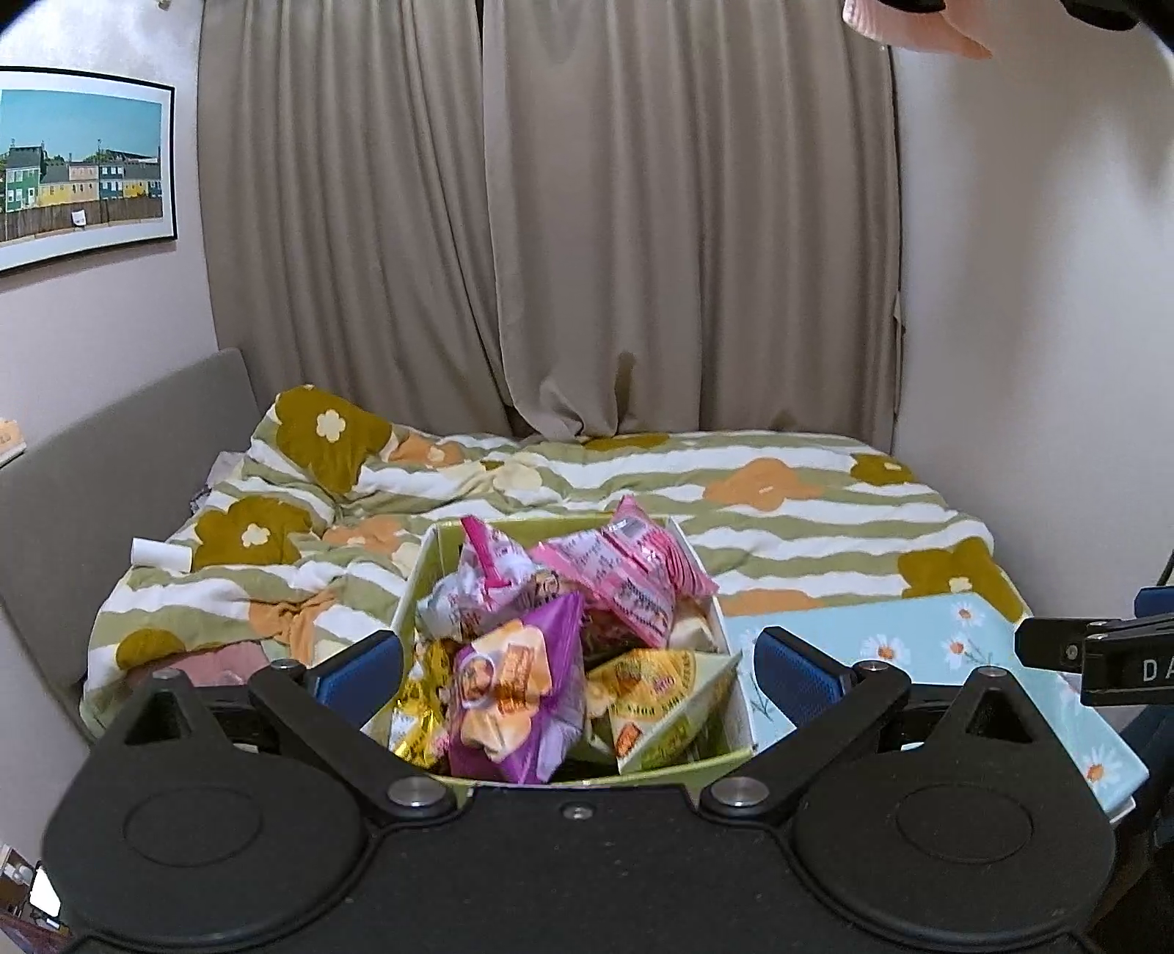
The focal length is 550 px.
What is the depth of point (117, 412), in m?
0.891
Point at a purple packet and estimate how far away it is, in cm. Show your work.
Pixel: (519, 684)
Opposite edges: (453, 686), (585, 689)
Size in pixels = √((585 - 453)² + (689 - 686)²) = 132 px
Physical size ≈ 7.8 cm
Distance from the camera = focal length · physical size / size in pixels = 550 · 7.8 / 132 = 32.5 cm
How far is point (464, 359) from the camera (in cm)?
151.3
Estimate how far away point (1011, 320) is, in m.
0.918
